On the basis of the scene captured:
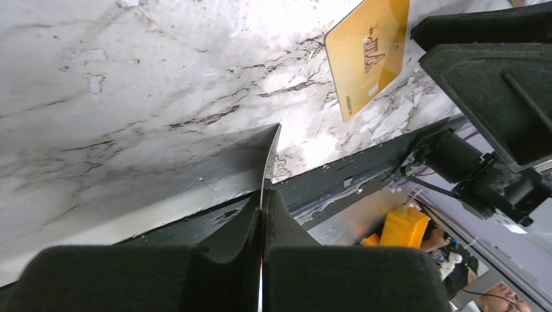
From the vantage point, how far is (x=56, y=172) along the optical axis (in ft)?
0.294

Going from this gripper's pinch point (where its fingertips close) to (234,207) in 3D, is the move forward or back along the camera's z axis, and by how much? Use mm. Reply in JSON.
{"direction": "forward", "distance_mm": 36}

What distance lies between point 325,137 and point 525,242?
700 millimetres

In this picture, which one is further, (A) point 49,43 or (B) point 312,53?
(B) point 312,53

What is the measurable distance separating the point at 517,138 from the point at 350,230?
43.9 cm

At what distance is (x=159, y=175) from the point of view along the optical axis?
0.120 meters

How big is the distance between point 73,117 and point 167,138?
0.033m

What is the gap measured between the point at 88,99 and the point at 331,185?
0.230 meters

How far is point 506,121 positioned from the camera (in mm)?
148

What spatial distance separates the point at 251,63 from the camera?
0.357ft

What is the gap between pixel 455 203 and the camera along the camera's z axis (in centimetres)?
71.1

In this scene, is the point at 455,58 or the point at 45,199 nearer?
the point at 45,199

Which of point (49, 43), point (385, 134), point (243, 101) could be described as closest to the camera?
point (49, 43)

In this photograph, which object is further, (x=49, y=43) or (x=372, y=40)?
(x=372, y=40)

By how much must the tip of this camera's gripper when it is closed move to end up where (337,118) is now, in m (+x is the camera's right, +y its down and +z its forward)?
(0.046, -0.046, 0.039)

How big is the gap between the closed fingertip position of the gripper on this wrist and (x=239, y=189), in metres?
0.028

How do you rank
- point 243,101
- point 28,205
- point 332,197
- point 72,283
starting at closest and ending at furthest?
point 72,283, point 28,205, point 243,101, point 332,197

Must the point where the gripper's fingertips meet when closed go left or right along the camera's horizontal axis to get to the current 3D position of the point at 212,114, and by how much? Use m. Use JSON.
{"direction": "left", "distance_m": 0.020}

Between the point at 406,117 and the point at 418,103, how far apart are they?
0.058 feet

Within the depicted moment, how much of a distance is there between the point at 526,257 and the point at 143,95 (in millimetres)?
834

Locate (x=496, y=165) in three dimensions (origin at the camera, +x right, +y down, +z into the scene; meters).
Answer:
(0.284, 0.008, 0.365)

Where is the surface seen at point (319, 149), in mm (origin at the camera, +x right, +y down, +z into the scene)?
(29, -8, 204)

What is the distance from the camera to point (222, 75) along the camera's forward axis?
104mm

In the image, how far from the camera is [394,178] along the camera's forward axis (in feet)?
1.455

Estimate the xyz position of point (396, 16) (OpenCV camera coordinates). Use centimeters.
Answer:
(6.2, -7.6, 14.8)

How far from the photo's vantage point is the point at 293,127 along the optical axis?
16.0 cm

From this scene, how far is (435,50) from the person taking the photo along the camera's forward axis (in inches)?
5.32
